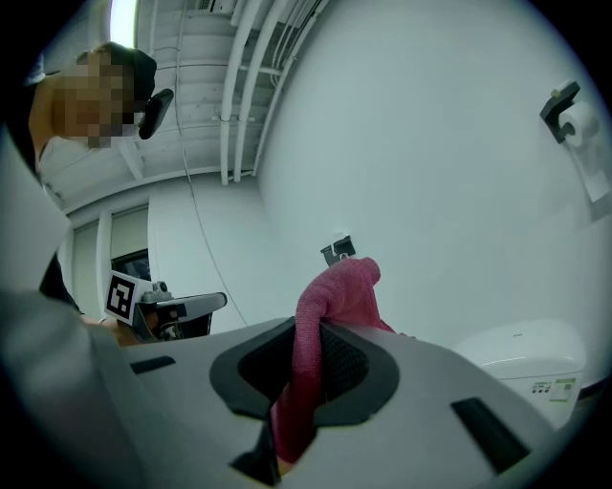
### Depth comparison between the spot at <434, 304> and the spot at <217, 251>: which is farther?
The spot at <217, 251>.

### What's the length of the vector from the spot at <229, 297> to the spot at <243, 302> in cm?
16.4 centimetres.

### depth of the spot at <229, 297>
Give it in cm.
139.9 centimetres.

